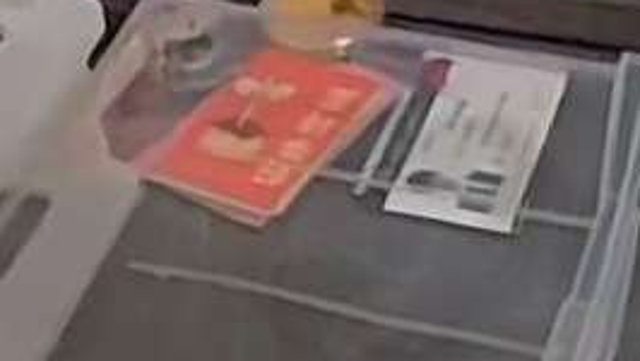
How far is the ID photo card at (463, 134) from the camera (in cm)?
49.4
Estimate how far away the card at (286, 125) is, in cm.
50.3
